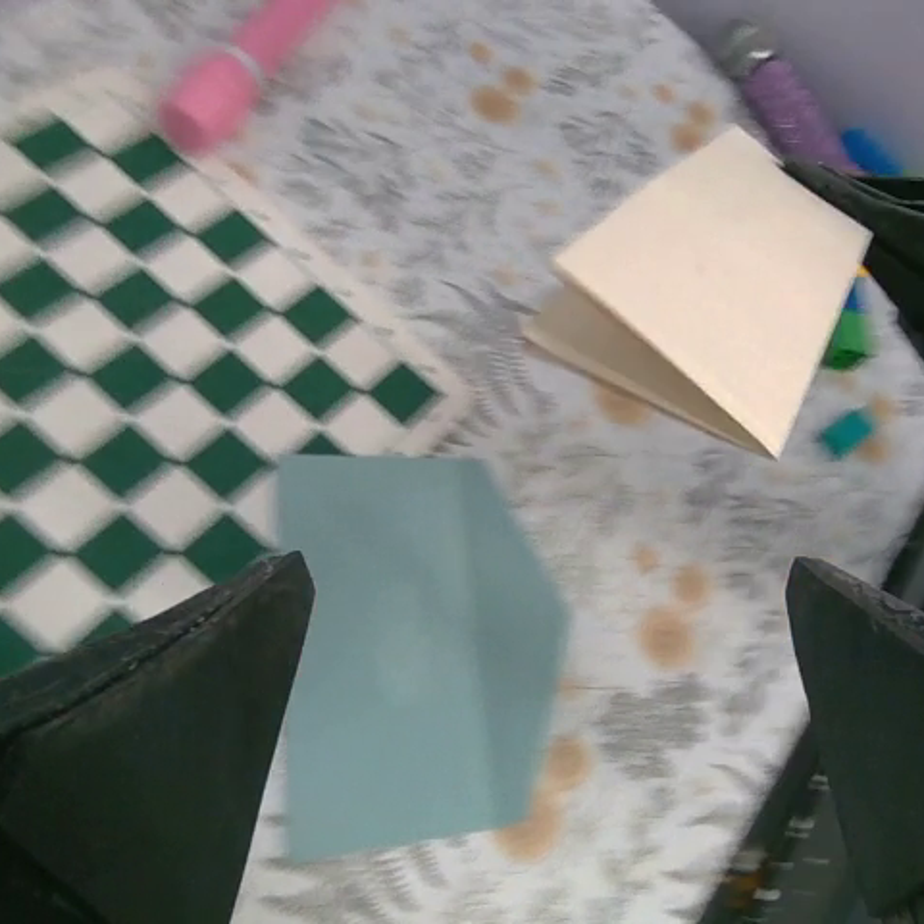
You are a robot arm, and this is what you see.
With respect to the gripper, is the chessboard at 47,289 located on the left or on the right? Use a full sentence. To center on the chessboard at 47,289, the arm must translate left.
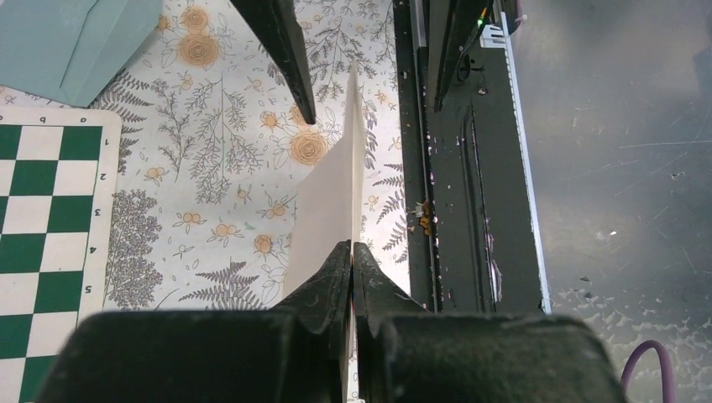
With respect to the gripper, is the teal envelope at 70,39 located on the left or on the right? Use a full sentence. To center on the teal envelope at 70,39, the arm must translate left.
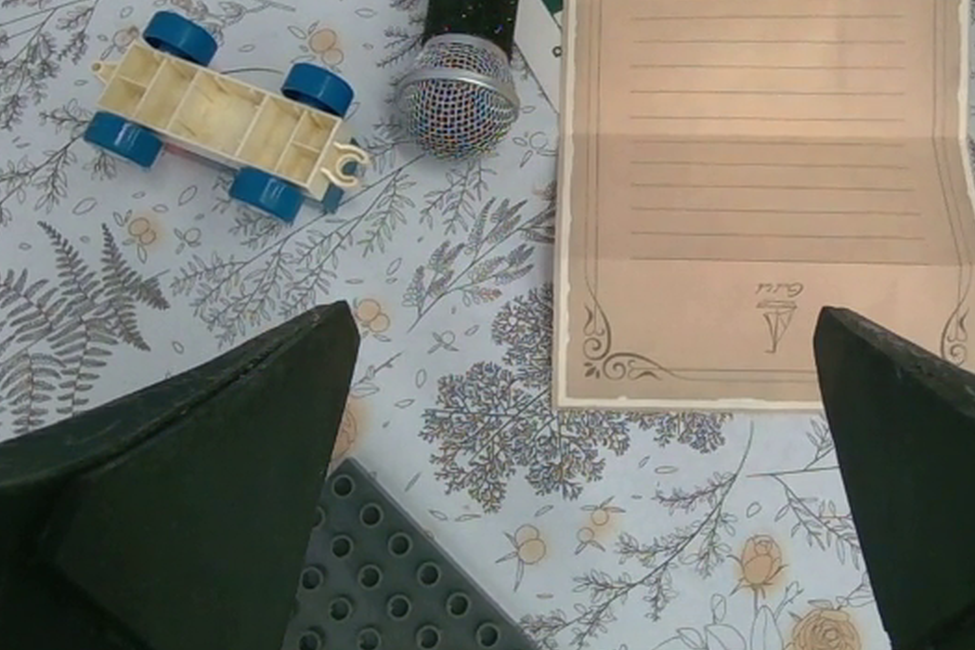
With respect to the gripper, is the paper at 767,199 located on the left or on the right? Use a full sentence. To center on the paper at 767,199, the arm must translate right.
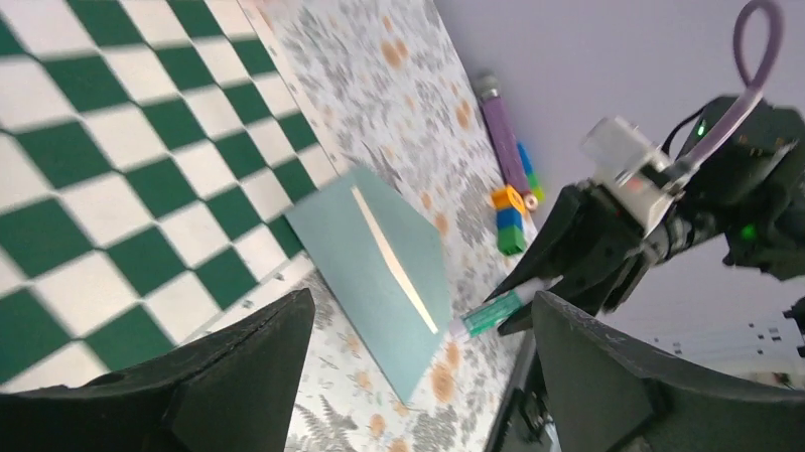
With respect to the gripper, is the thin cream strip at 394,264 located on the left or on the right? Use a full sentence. To center on the thin cream strip at 394,264, the arm must translate left.
